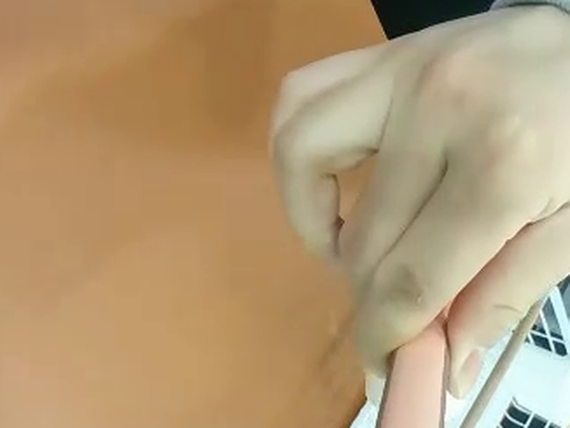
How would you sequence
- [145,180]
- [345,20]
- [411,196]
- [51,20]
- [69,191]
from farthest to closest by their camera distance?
1. [345,20]
2. [145,180]
3. [69,191]
4. [51,20]
5. [411,196]

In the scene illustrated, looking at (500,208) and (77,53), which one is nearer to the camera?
(500,208)

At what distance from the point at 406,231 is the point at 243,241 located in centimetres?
32.5

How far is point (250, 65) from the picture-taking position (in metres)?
0.470

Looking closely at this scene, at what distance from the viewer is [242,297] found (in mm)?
529

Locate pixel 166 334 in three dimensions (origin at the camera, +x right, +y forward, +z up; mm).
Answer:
(-93, 481, -91)

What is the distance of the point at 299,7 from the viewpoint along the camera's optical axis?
48.5 cm

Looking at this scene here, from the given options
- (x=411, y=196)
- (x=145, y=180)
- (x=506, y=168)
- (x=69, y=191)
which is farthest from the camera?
(x=145, y=180)

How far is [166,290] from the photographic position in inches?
18.61

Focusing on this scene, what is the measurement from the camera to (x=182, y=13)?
416 millimetres

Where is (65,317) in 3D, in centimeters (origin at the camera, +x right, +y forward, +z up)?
(-15.2, 41.4, -6.7)

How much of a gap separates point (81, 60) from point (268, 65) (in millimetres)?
156

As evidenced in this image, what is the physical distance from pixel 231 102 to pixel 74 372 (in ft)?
0.743

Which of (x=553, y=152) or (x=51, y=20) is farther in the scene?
(x=51, y=20)

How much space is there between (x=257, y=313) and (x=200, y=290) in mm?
73

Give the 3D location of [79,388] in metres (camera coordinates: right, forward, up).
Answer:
(-0.153, 0.435, -0.123)

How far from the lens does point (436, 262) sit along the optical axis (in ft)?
0.619

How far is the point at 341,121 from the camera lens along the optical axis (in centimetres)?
21.2

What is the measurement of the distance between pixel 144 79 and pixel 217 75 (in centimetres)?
6.2

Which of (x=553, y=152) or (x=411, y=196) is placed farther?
(x=411, y=196)

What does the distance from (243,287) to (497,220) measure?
36.7 cm

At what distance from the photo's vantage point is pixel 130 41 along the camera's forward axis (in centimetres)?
39.6

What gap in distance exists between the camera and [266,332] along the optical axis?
1.842 feet
